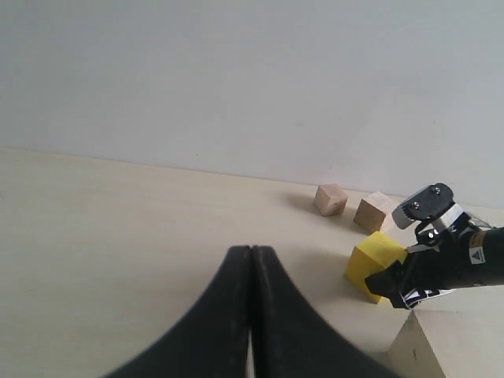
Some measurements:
In a coordinate system for this image where y increases upward, would the small wood cube at <331, 197> get a lower y value than the yellow cube at <373, 255>? no
If you crop this photo from the top edge downward, is the yellow cube at <373, 255> the last of the two to be cut away, compared with the small wood cube at <331, 197>? yes
Is the small wood cube at <331, 197> less or more of a hazard to an arm working on the right side of the view than to one on the left? more
